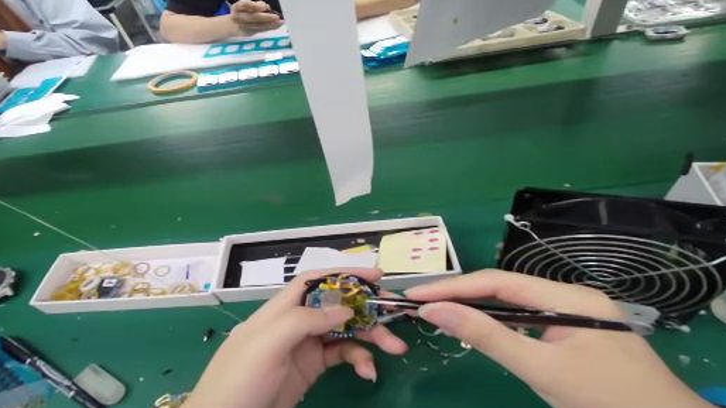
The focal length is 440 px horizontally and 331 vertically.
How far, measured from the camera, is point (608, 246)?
0.281 metres

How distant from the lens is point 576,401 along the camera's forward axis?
0.711 ft

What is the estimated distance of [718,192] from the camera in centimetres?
36.0

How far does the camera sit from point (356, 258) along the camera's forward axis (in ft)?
1.333

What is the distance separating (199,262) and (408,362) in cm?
22.7

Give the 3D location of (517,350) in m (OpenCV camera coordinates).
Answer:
(0.070, 0.090, 0.221)

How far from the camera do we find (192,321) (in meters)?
0.369

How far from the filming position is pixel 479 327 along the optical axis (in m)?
0.224

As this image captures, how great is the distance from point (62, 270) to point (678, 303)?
510mm

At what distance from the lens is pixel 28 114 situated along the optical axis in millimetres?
698

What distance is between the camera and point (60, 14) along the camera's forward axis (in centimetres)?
92.4

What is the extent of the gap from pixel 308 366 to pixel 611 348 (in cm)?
16.3

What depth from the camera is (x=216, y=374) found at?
0.228 m

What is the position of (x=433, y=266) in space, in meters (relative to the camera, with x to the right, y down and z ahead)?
(0.054, 0.067, 0.375)

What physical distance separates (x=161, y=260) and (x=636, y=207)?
39.8 centimetres

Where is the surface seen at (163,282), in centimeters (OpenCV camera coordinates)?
(-19.3, 10.0, 40.6)
